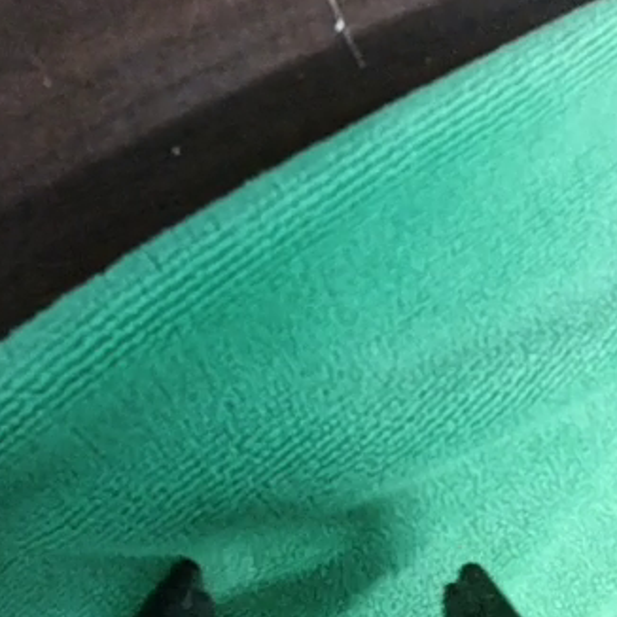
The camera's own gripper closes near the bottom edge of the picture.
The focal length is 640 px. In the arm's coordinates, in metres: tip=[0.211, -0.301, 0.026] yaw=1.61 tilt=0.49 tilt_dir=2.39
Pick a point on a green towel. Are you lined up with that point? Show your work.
Green towel: at (527, 326)
Going straight down, the gripper lands at: (318, 578)
Gap right in the image ≈ 0.036 m
Gap up in the image ≈ 0.042 m
Image right, in the arm's axes = (cos(yaw), sin(yaw)) = (cos(1.61), sin(1.61)) = (-0.039, 0.999)
Image up, in the arm's axes = (-sin(yaw), cos(yaw)) = (-0.999, -0.039)
Move = gap right × image right + gap up × image up = 0.036 × (-0.039, 0.999) + 0.042 × (-0.999, -0.039) = (-0.043, 0.034) m
Goal = tip + move = (0.211, -0.301) + (-0.043, 0.034) = (0.168, -0.267) m
Length of the move = √((-0.043)² + 0.034²) = 0.055 m
Lined up (within 0.02 m)? 0.055 ≥ 0.02, so no
